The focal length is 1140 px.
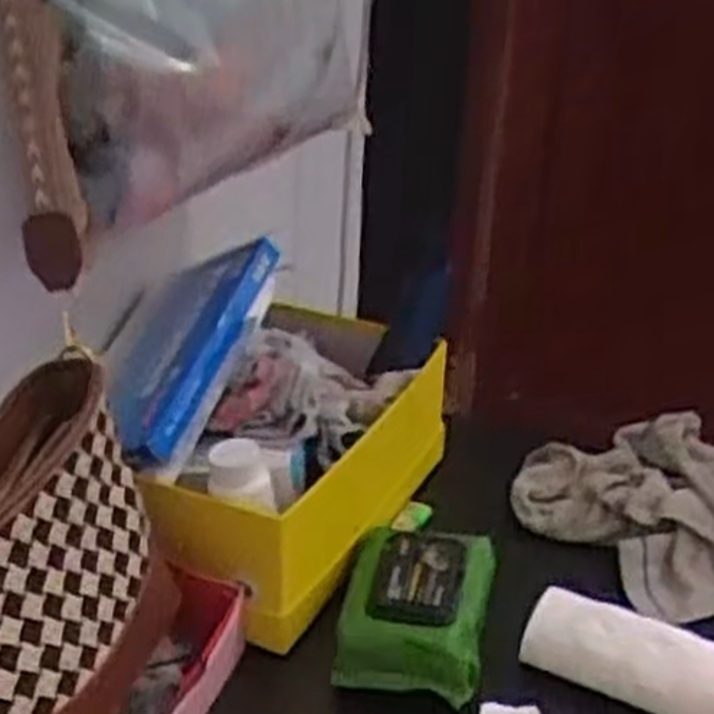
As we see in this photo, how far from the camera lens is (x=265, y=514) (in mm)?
764

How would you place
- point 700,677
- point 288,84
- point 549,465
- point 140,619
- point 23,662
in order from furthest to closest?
point 549,465 → point 288,84 → point 700,677 → point 140,619 → point 23,662

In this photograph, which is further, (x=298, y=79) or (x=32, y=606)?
(x=298, y=79)

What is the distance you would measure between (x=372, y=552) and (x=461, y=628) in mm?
96

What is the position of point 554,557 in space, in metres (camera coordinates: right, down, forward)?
(0.156, 0.159, 0.914)

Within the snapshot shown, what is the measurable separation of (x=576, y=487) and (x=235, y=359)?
1.036 ft

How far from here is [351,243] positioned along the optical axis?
1207mm

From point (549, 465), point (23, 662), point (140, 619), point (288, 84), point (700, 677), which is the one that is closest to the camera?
point (23, 662)

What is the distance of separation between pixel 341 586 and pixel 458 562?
0.086 meters

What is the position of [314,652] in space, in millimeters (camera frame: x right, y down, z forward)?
(-30, 211, 802)

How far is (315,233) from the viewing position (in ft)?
3.640

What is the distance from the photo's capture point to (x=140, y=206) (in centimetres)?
77.3

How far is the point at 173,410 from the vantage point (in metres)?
0.785

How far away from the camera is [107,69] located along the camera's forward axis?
0.694 metres

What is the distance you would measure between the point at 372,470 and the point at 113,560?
0.253m

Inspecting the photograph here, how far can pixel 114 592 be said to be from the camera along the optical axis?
2.186 ft

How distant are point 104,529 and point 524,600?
37.9cm

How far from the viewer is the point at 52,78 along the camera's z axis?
67.6cm

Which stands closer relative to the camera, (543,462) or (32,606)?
(32,606)

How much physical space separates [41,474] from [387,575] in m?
0.281

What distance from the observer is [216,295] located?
0.851m

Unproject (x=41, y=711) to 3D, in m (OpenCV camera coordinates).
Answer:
(-0.173, 0.195, 0.602)

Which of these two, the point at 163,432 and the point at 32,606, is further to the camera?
the point at 163,432
